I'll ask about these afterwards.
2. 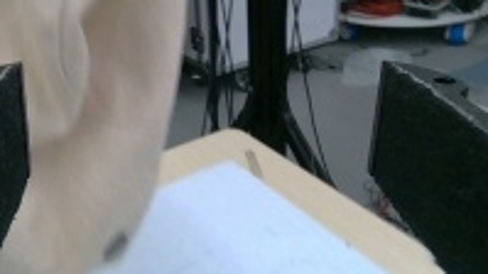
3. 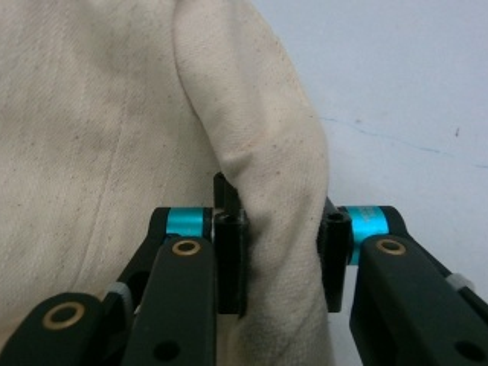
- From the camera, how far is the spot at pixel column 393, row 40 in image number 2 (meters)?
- Around 2.95m.
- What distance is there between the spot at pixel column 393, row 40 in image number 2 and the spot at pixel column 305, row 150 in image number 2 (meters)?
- Around 1.58m.
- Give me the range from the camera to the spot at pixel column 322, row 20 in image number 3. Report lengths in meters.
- Around 0.19m.
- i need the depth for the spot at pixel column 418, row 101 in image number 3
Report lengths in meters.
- Around 0.15m.
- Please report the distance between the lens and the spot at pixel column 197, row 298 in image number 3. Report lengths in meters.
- Around 0.06m.
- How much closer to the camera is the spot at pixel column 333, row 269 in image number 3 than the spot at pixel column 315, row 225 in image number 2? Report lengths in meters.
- 0.49m.
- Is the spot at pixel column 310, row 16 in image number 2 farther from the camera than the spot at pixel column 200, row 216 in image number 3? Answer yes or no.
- Yes.
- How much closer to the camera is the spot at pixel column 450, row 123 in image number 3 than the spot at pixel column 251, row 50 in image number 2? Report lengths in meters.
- 1.37m.
